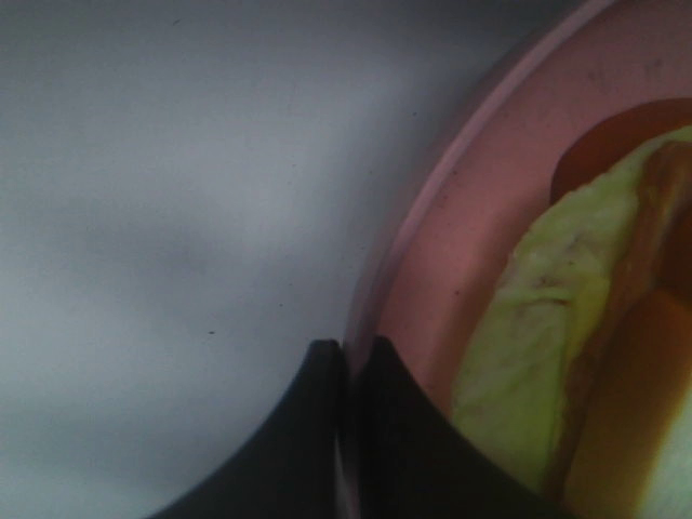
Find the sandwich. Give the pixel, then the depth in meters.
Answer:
[524, 325], 0.127 meters

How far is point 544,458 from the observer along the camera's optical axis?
129 mm

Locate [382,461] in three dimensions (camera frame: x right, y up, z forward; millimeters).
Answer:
(5, -32, 77)

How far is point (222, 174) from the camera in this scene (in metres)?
0.195

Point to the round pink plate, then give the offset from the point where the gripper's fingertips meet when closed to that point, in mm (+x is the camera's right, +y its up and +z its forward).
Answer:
[433, 249], offset (20, 29, 4)

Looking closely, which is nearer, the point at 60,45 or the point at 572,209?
the point at 572,209

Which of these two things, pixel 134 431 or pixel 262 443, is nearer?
pixel 262 443

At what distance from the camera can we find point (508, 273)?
12.7 cm

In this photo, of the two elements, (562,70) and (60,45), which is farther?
(60,45)

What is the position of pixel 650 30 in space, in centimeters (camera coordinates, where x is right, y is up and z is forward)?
(6.7, 4.6, 12.0)

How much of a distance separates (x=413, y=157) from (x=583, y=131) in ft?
0.319

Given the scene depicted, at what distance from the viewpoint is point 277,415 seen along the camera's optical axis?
84 millimetres

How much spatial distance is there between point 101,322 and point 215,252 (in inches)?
1.82

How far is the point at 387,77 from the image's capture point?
207mm

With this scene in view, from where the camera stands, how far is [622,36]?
119mm

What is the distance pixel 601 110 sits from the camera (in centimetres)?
12.4

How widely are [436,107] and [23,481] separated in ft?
0.679

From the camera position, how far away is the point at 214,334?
8.16 inches

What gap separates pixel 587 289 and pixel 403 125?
0.109m
